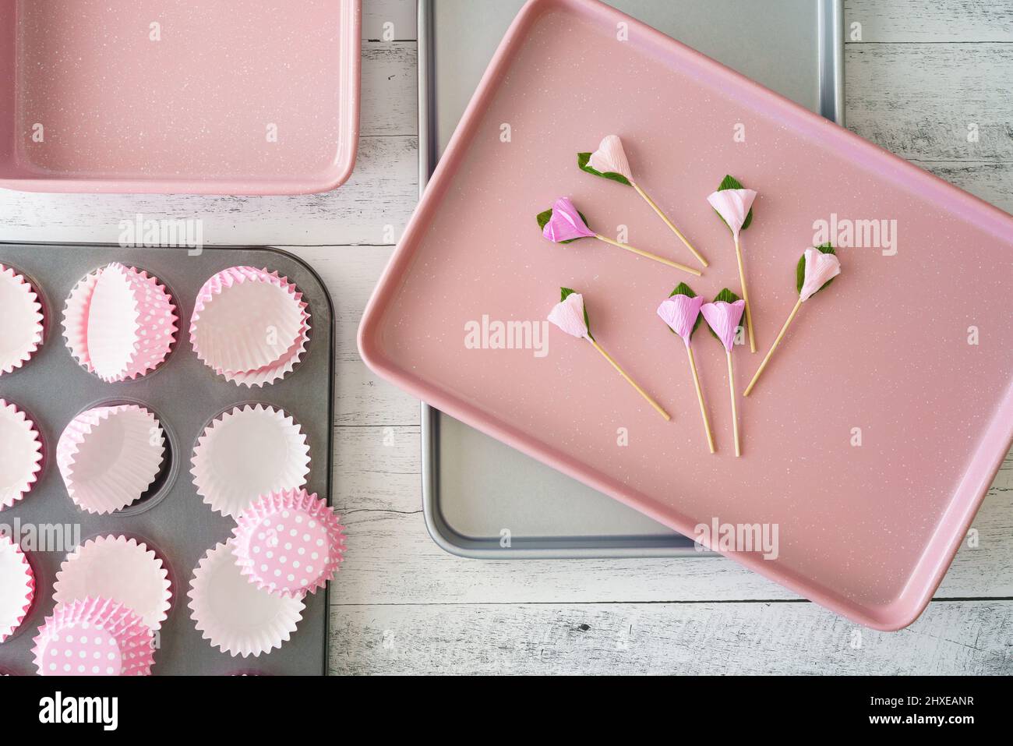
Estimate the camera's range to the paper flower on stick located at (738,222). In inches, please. It's 21.1 inches away.
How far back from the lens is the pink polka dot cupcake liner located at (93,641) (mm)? About 552 millimetres.
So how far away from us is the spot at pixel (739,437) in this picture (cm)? 54.4 centimetres or so.
